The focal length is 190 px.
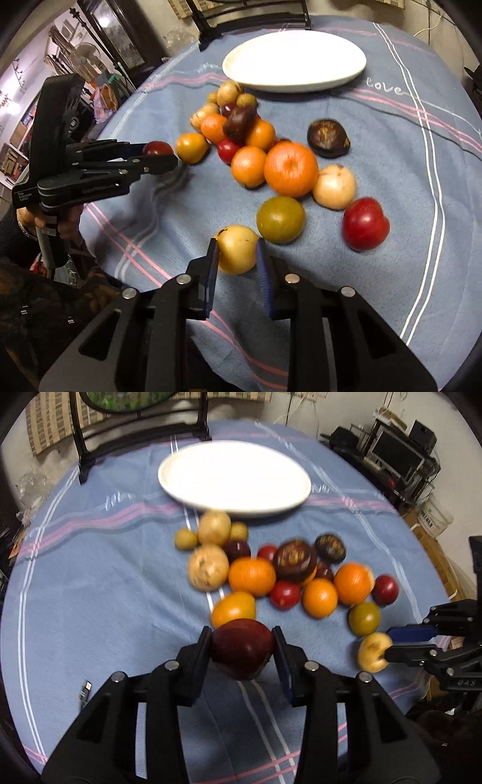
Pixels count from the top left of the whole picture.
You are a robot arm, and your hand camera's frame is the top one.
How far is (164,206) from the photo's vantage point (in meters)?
0.214

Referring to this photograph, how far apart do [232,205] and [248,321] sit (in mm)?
113

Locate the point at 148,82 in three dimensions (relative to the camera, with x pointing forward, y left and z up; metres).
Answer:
(0.433, 0.275, 0.348)

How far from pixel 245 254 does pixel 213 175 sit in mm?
111

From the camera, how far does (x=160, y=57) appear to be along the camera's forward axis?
1170mm

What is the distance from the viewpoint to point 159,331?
1.80 inches

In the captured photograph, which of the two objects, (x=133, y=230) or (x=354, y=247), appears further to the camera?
(x=133, y=230)

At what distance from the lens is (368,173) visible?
150 millimetres

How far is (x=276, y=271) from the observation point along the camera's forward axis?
0.086 m

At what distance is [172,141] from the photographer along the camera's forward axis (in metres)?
0.263

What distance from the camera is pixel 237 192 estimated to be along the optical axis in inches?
7.54

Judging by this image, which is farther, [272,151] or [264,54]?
[264,54]

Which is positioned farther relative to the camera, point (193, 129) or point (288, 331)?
point (193, 129)

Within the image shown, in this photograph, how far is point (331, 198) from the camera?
0.139 m

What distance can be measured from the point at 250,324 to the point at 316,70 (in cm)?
35.1

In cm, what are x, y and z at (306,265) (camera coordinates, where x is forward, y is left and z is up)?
(14.0, -5.7, -5.7)

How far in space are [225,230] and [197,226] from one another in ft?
0.191

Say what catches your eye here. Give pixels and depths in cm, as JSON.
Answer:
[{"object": "pale yellow fruit", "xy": [237, 248], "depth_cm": 12.8}, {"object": "red apple", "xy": [364, 223], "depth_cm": 10.8}, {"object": "green-brown fruit", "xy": [280, 218], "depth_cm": 13.3}]
